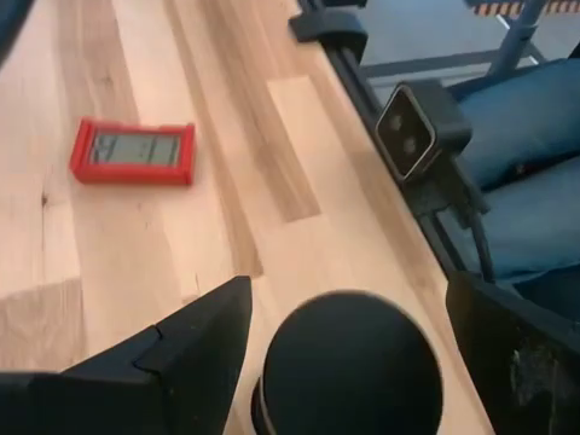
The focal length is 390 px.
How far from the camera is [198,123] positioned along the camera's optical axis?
0.257 meters

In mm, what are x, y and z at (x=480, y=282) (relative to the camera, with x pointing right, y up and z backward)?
(49, -17, -96)

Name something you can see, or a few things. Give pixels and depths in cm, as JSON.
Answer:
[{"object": "black round disc", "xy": [347, 369], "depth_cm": 9.1}, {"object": "red rectangle", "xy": [133, 151], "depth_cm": 22.9}]

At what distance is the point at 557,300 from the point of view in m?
0.523

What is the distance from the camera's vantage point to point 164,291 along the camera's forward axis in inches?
8.00

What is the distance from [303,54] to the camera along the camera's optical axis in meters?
0.299

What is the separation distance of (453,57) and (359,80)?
1.621 metres

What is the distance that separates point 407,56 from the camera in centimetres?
161.4

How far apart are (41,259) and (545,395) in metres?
0.221

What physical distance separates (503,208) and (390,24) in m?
1.444

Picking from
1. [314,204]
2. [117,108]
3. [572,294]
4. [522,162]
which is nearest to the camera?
[314,204]

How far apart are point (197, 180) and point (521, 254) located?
1.554 feet

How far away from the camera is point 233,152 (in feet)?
0.816

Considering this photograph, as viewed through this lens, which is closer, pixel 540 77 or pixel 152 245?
pixel 152 245

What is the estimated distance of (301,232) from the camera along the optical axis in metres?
0.226

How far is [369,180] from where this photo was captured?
24.9 centimetres

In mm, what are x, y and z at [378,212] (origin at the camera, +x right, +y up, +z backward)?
(55, 3, -238)

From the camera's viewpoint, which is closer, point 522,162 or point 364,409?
point 364,409
